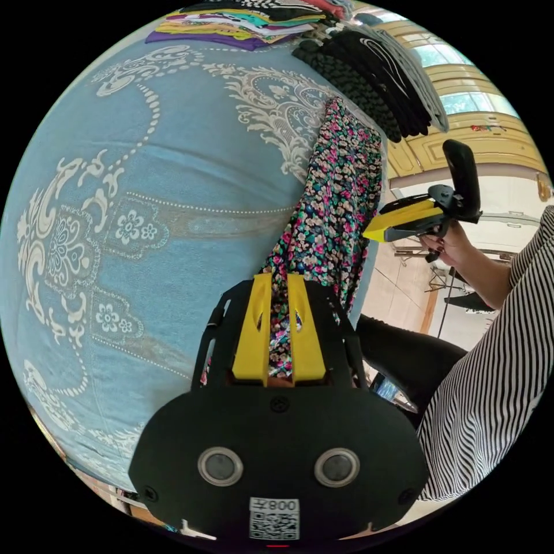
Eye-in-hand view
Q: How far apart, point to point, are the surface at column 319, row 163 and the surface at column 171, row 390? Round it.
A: 41 centimetres.
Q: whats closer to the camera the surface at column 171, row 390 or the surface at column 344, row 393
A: The surface at column 344, row 393.
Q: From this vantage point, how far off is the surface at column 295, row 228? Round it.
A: 20 centimetres.
